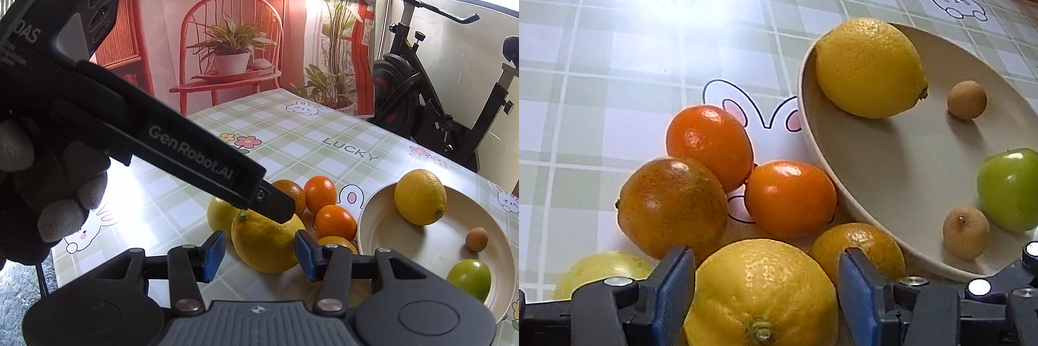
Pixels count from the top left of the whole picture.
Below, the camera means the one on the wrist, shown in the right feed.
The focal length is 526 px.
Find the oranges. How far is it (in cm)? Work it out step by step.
Pixel: (792, 198)
Endpoints: (744, 200), (837, 200)
Apparent span = 837 - 744 = 93 px
Actual span ≈ 4.1 cm
Distance from the camera = focal length × actual span / apparent span = 526 × 4.1 / 93 = 23.2 cm
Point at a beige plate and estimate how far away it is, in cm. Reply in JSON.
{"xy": [921, 165], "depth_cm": 29.8}
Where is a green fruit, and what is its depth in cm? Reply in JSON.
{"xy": [1015, 177], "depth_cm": 26.3}
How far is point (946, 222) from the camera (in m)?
0.257
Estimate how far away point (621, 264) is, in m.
0.165
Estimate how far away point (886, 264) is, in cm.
20.3
